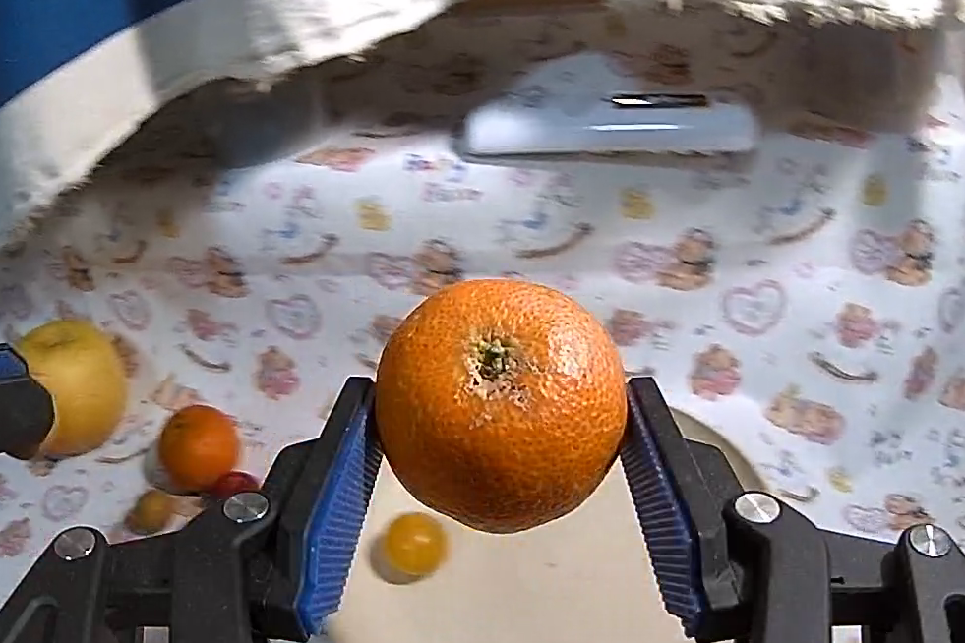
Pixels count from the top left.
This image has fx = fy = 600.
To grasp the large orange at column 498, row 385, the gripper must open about 0.045 meters.
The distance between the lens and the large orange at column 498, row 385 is 0.099 meters.
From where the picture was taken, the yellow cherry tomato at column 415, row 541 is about 0.227 meters away.
